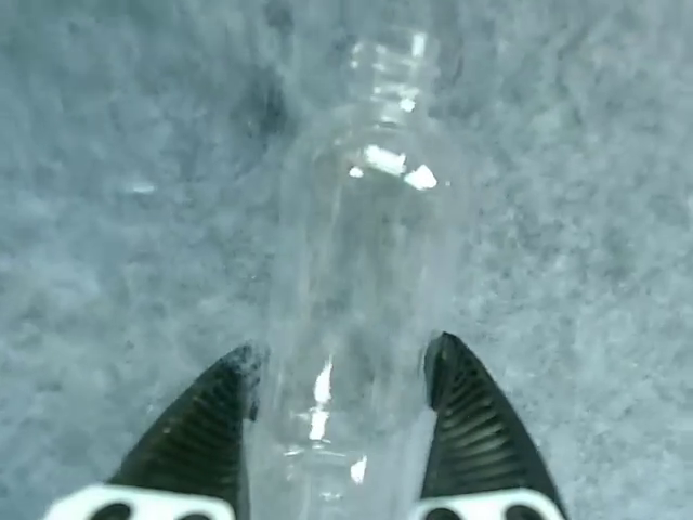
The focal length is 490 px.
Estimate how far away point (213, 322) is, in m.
0.131
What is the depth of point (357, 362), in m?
0.128
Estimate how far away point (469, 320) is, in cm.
13.9
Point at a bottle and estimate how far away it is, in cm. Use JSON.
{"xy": [374, 192], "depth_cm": 12.0}
